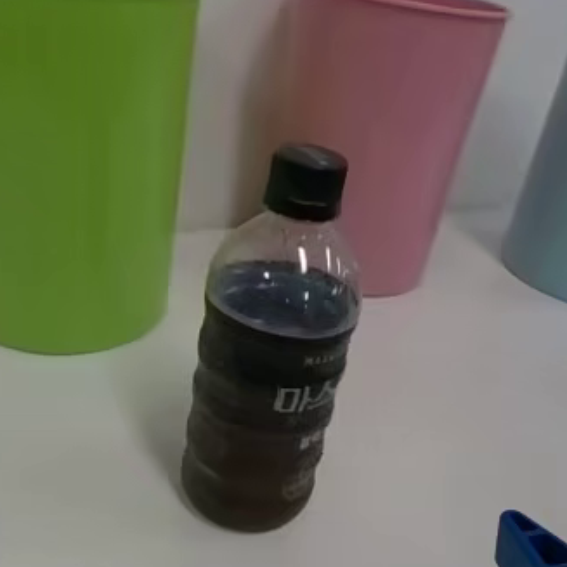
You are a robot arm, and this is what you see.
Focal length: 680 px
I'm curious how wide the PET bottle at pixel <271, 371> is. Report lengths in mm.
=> Approximately 63 millimetres
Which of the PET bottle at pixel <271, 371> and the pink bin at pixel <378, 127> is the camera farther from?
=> The pink bin
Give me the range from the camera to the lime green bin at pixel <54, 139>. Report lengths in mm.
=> Approximately 366 millimetres
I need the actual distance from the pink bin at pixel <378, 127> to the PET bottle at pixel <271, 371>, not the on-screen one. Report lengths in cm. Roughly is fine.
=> Approximately 28 centimetres
